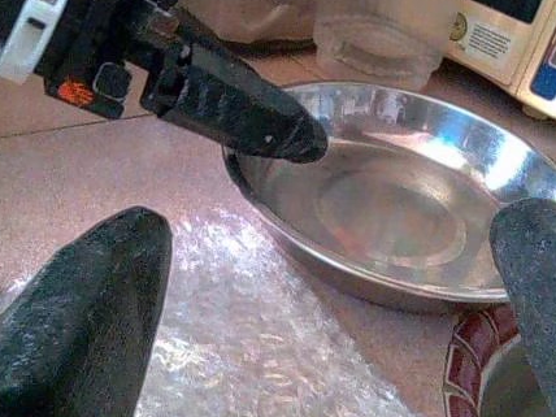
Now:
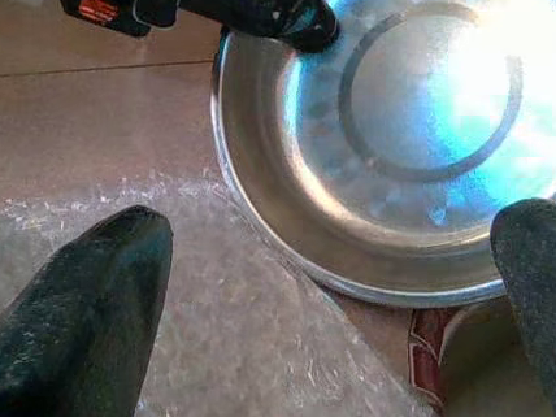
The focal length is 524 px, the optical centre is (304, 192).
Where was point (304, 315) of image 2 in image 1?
[329, 371]
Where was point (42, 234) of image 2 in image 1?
hidden
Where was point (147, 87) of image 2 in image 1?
[164, 135]
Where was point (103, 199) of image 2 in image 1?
hidden
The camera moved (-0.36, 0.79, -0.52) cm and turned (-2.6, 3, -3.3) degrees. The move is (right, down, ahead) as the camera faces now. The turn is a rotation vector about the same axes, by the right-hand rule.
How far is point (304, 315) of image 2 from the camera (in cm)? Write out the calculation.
In image 1: (329, 371)
Lens distortion: small
Corrected for the turn = (329, 371) rotated by (2.6, -3, 3.3) degrees = (292, 345)
Parallax in y = 345 - 315 = 30 px
Pixels from centre = 345 - 192 = 153 px
Depth = (focal length * move down - pixels from centre * move ahead) / parallax = (524 * 0.79 - 153 * (-0.52)) / 30 = (413.96 - (-79.56)) / 30 = 493.52 / 30 = 16.5 cm
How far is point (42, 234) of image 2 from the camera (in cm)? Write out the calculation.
In image 1: hidden, so can't triangulate
Depth by eye ≈ 16.5 cm
